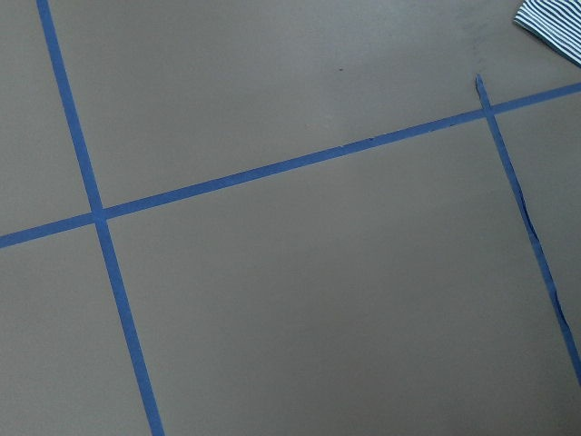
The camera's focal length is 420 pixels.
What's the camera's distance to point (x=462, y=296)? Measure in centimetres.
around 41.7 centimetres
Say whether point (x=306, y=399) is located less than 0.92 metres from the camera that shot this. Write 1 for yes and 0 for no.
1
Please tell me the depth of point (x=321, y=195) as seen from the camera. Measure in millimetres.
around 408 millimetres
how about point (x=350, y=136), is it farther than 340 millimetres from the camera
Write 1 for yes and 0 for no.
1
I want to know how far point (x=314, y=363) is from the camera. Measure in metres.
around 0.388 metres
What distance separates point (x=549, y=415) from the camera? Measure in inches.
around 16.4 inches
